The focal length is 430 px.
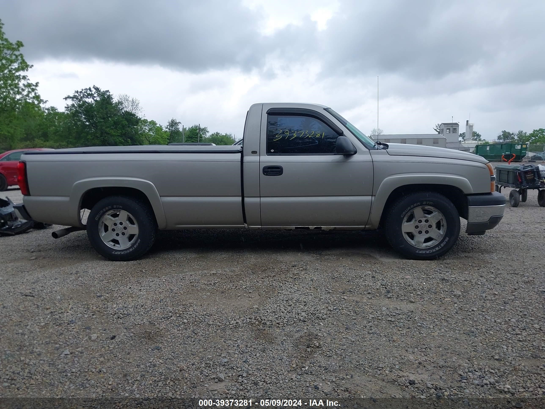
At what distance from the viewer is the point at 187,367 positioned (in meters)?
2.85

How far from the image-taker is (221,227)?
17.5ft

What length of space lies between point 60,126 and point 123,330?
112ft

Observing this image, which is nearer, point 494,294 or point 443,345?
point 443,345

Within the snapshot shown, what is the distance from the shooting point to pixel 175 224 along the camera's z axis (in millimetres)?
5289

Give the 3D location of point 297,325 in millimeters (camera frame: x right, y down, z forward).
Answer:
(201, 969, 3416)

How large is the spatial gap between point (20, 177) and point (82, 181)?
0.85m

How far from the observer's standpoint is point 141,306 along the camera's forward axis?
3.81m

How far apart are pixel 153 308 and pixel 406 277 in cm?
255

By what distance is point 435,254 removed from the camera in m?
5.04

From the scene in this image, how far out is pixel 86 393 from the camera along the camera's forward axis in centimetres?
260

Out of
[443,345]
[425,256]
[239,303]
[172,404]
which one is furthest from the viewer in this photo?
[425,256]

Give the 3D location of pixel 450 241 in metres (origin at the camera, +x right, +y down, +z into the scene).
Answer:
(2.10, 0.44, 5.03)

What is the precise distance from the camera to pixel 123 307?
150 inches

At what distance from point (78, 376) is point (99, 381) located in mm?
172

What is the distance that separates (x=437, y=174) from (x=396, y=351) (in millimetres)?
2673

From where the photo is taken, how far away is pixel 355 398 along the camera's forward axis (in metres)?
2.51

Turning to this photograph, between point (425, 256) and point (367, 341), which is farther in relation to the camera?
point (425, 256)

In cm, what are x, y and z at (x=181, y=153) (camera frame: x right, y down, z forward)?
(-111, -62, 516)

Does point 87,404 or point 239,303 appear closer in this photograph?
point 87,404

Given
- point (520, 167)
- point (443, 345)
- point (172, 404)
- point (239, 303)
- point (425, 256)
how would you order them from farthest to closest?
point (520, 167), point (425, 256), point (239, 303), point (443, 345), point (172, 404)

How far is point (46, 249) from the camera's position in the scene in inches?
237

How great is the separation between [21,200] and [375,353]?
12458 millimetres
